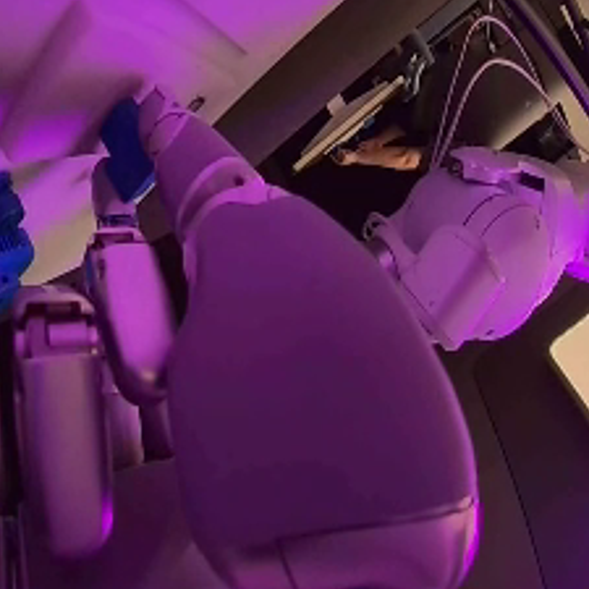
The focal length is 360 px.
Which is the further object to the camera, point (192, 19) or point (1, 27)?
point (192, 19)

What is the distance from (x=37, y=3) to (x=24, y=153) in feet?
0.15

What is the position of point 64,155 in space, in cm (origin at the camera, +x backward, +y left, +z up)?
(-10.9, 8.5, 4.2)

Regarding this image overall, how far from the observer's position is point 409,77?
4.393 feet

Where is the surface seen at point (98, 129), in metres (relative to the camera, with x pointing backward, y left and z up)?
(-0.114, 0.073, 0.051)

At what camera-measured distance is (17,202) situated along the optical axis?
0.10m

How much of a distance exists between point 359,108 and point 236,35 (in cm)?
145.6

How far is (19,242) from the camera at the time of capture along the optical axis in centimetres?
13.3

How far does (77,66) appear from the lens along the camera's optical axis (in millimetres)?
80

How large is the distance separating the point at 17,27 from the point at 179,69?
76 millimetres

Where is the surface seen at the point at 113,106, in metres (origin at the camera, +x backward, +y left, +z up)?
(-0.111, 0.065, 0.056)

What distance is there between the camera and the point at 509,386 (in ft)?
6.74

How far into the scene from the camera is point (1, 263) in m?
0.13

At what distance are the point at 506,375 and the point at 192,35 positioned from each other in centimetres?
252.5

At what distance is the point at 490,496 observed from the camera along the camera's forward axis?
1.61 metres

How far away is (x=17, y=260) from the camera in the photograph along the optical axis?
0.14 metres

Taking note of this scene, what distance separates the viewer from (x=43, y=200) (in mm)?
139

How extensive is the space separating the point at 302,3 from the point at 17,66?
0.14 m
